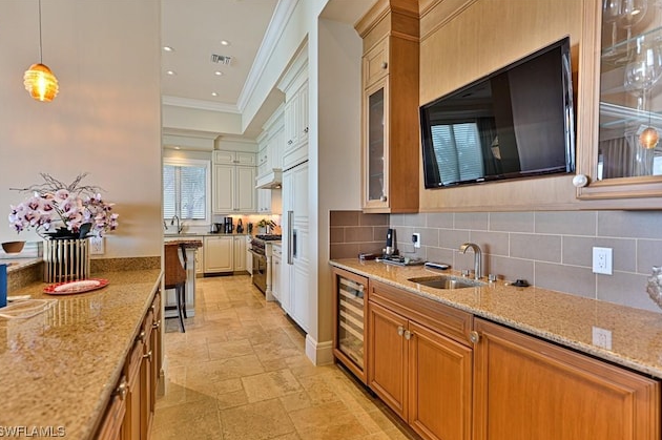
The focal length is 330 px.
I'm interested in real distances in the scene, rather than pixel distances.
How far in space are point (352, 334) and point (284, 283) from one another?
1693 mm

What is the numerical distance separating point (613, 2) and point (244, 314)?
14.4 ft

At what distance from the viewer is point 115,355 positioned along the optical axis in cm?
89

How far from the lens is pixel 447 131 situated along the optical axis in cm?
236

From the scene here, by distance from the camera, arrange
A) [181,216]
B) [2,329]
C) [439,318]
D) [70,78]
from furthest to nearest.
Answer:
1. [181,216]
2. [70,78]
3. [439,318]
4. [2,329]

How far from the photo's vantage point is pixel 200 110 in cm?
642

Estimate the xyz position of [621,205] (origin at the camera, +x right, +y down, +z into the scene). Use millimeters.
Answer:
(1095, -56, 1263)

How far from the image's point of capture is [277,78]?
403 centimetres

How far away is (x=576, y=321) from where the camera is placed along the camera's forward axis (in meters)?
1.28

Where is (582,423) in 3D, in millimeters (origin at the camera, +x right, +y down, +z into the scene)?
(833, 675, 1108)

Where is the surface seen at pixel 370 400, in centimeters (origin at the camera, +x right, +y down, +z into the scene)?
(28, 129, 238)

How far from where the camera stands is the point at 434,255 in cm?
266

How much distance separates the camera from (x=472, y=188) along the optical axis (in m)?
2.24

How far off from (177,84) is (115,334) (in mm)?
5501

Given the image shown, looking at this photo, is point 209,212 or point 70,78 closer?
point 70,78

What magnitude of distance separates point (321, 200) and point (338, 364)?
4.78 ft

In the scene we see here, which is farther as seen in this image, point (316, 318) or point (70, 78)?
point (316, 318)

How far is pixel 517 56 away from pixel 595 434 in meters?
1.85

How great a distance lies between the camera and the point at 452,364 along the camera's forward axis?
5.32ft

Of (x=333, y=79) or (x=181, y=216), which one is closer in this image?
(x=333, y=79)

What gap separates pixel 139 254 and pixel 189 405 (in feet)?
3.63

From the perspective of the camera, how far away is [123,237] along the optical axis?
2.20m

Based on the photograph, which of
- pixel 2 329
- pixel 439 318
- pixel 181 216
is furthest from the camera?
pixel 181 216
